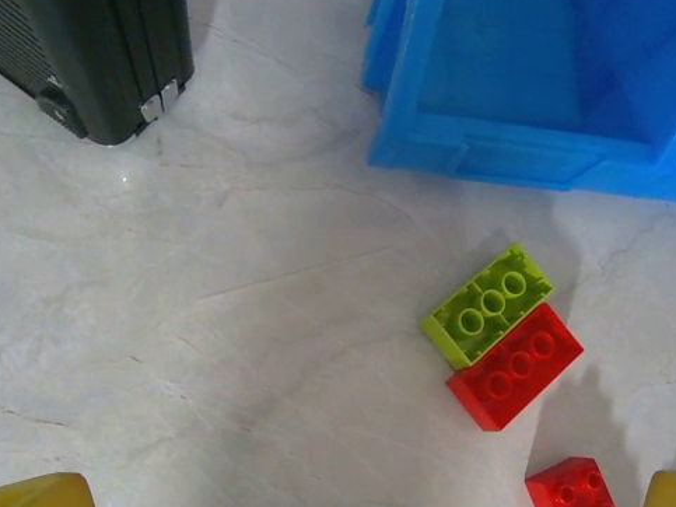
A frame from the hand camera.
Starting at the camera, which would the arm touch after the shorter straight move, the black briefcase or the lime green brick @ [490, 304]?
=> the black briefcase
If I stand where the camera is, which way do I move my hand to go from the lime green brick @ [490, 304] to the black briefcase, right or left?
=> left
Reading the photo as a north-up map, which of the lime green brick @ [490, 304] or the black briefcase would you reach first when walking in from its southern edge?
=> the lime green brick
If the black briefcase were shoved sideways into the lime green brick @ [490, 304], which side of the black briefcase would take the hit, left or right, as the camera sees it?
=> right
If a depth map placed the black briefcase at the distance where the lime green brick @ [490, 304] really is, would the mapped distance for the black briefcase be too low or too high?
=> too high
